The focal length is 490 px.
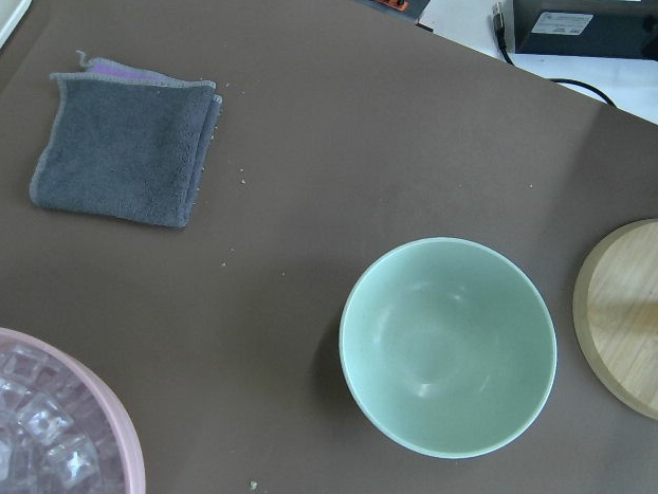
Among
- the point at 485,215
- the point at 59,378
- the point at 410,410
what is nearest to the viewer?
the point at 59,378

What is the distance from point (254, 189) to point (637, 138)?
31.3cm

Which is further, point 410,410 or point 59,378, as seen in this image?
point 410,410

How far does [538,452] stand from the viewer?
34.0cm

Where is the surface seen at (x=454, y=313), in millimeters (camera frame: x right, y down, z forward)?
(90, 48, 351)

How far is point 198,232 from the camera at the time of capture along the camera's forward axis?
380mm

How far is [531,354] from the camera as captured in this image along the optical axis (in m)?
0.31

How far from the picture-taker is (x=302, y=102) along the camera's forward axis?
16.01 inches

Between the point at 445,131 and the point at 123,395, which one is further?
the point at 445,131

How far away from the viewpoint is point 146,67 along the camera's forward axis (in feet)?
1.36

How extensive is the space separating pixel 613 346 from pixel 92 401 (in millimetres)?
347

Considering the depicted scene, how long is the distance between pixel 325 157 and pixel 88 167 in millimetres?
185

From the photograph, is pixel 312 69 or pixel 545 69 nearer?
pixel 312 69

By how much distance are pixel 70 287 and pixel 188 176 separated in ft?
0.40

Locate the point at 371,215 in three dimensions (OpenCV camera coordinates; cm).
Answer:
(3.3, -2.5, 38.2)

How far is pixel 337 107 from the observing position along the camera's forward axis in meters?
0.41

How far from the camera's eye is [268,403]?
348 mm

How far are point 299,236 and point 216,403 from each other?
0.447ft

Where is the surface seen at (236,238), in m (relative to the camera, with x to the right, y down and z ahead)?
(-0.072, -0.007, 0.378)

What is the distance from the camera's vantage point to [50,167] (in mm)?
380

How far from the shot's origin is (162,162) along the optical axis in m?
0.38

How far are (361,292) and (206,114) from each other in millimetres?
199

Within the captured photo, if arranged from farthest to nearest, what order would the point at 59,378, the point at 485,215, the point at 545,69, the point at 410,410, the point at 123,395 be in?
the point at 545,69
the point at 485,215
the point at 123,395
the point at 410,410
the point at 59,378
